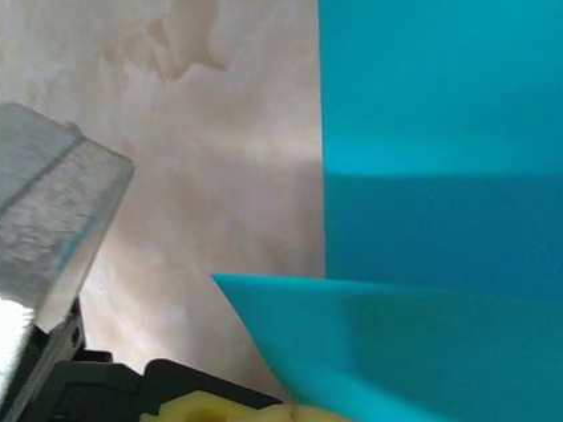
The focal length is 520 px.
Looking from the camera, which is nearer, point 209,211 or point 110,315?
point 209,211

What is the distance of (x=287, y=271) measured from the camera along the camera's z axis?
0.465 ft

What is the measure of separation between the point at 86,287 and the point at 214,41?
0.495ft

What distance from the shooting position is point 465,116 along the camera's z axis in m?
0.098

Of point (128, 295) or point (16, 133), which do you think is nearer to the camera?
point (16, 133)

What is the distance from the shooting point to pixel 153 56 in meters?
0.180

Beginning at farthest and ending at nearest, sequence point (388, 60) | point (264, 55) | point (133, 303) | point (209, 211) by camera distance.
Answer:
point (133, 303), point (209, 211), point (264, 55), point (388, 60)

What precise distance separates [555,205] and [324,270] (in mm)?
58

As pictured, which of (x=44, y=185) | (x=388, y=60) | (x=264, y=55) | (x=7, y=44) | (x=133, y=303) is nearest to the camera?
(x=44, y=185)

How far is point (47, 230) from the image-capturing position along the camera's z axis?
70 mm

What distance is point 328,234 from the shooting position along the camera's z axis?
0.128 meters

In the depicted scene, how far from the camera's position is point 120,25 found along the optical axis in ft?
0.638

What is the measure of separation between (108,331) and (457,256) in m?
0.185

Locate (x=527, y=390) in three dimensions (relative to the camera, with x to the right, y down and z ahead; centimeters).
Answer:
(4.5, 3.3, 9.3)

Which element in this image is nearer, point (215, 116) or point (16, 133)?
point (16, 133)

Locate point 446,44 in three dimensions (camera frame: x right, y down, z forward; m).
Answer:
(0.031, -0.031, 0.099)

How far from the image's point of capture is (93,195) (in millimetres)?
81

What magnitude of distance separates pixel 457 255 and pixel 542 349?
0.075 ft

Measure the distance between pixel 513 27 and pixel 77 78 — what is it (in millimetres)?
191

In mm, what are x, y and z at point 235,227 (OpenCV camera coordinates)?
(-14, 5, 157)

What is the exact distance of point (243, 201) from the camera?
0.152 metres

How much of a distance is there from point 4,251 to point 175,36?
11.8cm

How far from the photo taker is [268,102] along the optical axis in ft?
0.456
